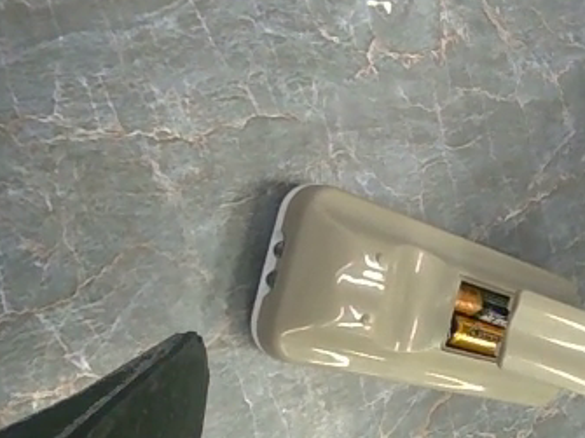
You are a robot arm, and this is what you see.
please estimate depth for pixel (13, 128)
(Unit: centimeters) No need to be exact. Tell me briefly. Roughly 18 cm.
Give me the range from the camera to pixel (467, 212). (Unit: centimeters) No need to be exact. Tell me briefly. 26 cm, roughly.
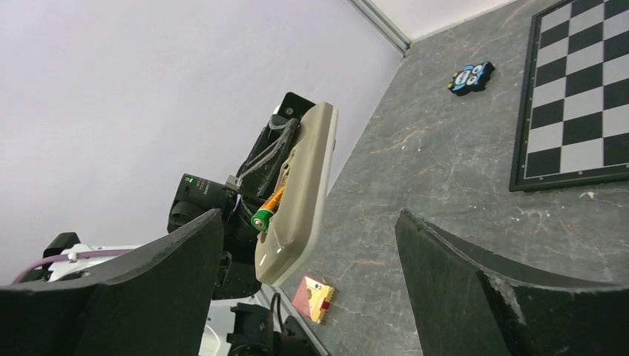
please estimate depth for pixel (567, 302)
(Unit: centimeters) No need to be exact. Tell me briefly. Roughly 5 cm.
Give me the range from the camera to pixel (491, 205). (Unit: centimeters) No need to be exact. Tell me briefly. 41 cm, roughly.
